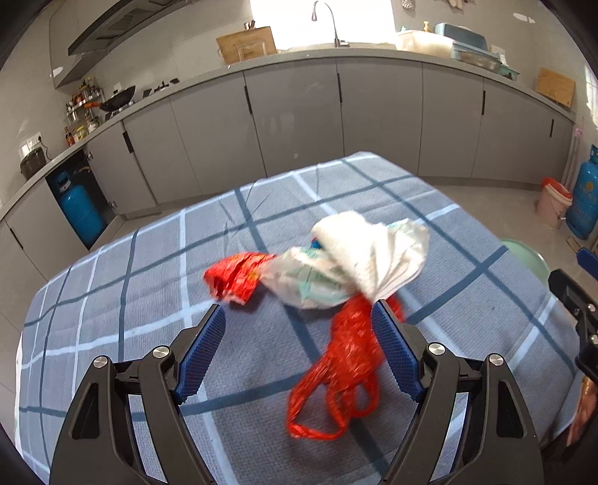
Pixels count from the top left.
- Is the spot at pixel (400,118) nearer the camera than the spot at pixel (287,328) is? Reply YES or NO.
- NO
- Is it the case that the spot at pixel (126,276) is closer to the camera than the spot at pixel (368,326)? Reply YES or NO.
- NO
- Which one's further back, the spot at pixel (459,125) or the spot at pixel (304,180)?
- the spot at pixel (459,125)
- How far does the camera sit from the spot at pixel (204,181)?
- roughly 1.257 m
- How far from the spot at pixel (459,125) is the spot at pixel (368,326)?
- roughly 1.312 m
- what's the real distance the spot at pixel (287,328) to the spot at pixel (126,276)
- roughly 0.262 m
